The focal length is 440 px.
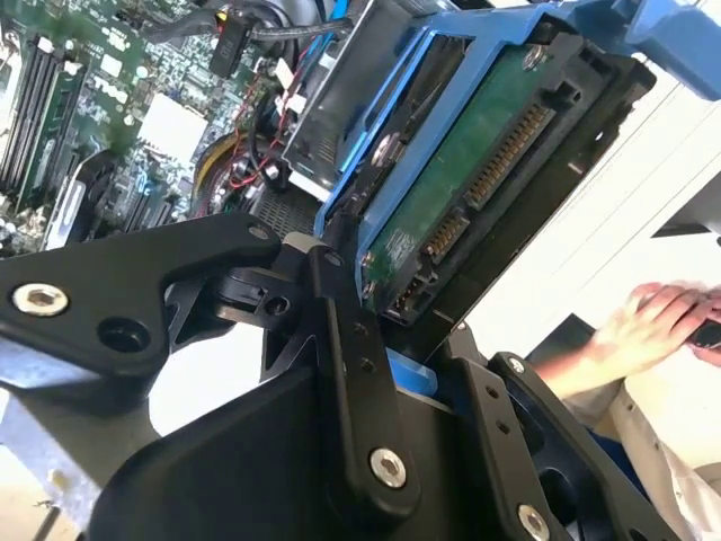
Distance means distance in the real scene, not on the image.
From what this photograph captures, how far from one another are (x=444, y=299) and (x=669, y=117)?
430 millimetres

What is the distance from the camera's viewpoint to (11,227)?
40.7 centimetres

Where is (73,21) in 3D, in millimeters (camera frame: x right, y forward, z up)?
(-218, 334, 191)

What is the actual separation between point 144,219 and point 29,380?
1.294 feet

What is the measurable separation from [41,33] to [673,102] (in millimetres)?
532

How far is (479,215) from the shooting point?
0.10 metres

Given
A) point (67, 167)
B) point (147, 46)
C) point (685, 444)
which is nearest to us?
point (147, 46)

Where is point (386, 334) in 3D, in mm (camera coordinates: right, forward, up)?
(6, 110, -15)

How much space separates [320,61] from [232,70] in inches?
4.67

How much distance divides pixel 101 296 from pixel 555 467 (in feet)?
0.31

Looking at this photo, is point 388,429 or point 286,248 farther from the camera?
point 286,248

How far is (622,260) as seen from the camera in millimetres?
488

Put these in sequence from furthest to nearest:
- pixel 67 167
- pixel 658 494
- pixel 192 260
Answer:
1. pixel 658 494
2. pixel 67 167
3. pixel 192 260

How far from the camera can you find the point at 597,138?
0.09 m

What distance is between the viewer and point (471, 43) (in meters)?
0.12

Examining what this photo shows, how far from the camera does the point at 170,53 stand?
347 millimetres

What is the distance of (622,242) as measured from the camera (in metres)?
0.47

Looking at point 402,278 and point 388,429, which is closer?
point 388,429

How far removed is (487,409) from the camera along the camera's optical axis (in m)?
0.09

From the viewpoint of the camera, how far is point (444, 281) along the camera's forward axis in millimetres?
103

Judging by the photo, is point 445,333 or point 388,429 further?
point 445,333

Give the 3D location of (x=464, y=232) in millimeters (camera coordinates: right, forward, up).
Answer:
(23, 99, 9)
